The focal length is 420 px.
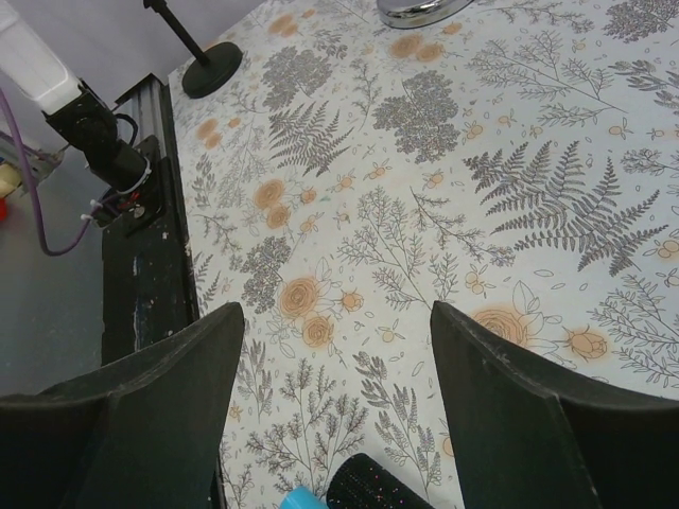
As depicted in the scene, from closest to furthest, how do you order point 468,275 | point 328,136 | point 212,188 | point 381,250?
1. point 468,275
2. point 381,250
3. point 328,136
4. point 212,188

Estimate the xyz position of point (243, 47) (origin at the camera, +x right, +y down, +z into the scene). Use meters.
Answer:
(-0.161, -0.353, 0.689)

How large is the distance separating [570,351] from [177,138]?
0.596 m

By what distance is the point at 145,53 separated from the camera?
77.4 cm

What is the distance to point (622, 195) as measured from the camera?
0.292m

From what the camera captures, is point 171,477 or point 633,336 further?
point 633,336

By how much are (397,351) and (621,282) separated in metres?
0.155

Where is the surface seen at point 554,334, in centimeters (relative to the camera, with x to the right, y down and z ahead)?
(13.9, 4.9, 26.9)

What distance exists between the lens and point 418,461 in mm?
269

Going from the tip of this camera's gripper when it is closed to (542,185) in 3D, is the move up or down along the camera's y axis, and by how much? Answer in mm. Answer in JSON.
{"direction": "up", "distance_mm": 77}

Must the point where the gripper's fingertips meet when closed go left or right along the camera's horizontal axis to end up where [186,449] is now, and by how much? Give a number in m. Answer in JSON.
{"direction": "left", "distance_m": 0.034}

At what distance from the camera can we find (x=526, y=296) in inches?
11.36

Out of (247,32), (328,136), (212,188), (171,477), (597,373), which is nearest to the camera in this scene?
(171,477)

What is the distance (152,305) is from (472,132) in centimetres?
38.4

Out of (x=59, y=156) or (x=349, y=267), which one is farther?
(x=59, y=156)

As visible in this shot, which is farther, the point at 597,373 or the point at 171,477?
the point at 597,373

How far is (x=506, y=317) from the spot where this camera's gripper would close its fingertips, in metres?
0.183

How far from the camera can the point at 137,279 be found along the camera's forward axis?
506mm

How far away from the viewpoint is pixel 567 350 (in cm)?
26.1

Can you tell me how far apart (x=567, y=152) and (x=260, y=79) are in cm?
44.6

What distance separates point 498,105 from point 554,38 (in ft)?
0.290

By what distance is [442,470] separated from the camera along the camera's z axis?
0.854 feet

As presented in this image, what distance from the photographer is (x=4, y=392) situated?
0.521 metres

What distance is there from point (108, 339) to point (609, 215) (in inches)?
19.85

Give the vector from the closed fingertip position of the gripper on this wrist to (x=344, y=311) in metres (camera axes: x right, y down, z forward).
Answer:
(0.005, 0.024, 0.201)

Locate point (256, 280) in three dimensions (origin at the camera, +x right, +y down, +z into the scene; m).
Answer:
(-0.083, 0.021, 0.414)

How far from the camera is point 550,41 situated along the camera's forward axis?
39.1 centimetres
